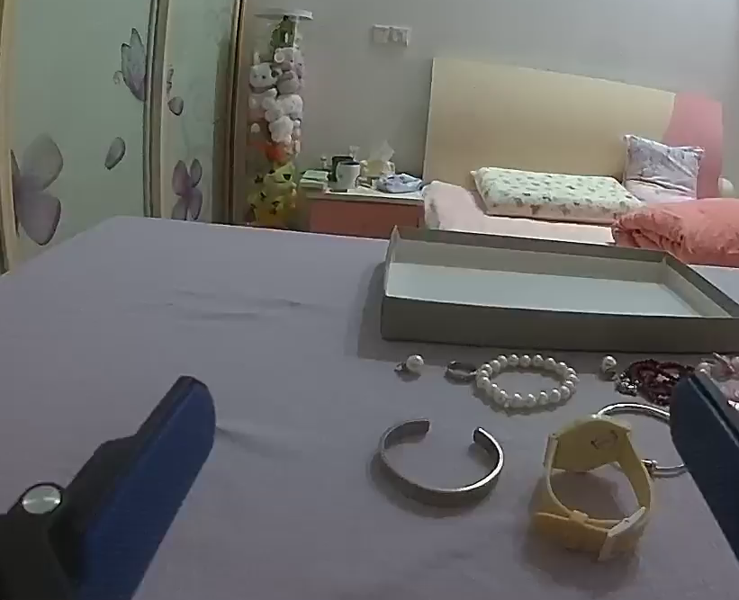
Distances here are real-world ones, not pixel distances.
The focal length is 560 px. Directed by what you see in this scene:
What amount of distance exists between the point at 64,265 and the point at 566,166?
2.27 metres

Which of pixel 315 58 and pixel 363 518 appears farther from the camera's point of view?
pixel 315 58

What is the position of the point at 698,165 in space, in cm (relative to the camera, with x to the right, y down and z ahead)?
(156.7, -62.0, 225.7)

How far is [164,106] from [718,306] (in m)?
1.63

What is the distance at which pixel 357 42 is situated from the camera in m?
2.27

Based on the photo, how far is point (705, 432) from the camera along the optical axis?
9.2 cm

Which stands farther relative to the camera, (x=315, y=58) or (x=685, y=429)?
(x=315, y=58)

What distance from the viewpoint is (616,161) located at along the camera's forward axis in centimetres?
232.9

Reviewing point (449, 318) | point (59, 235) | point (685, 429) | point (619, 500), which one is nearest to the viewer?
point (685, 429)

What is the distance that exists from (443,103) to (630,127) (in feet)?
2.94

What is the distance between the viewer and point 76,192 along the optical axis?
1.21 meters

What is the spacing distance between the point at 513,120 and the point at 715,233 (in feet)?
4.06

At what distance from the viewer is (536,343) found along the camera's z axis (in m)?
0.42

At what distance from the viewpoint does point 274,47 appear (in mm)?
2119

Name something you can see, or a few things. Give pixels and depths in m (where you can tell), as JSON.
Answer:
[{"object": "pearl bracelet", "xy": [526, 382]}, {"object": "silver cuff", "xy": [440, 461], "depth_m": 0.298}, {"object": "dark red bead bracelet", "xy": [654, 376]}, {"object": "shallow grey tray", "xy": [564, 333], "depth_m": 0.417}, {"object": "yellow watch", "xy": [591, 488], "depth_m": 0.274}]

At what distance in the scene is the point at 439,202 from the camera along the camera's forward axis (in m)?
2.13

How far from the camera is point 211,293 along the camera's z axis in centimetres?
49.2

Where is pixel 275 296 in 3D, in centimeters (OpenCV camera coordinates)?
(-8.5, -0.2, 49.9)
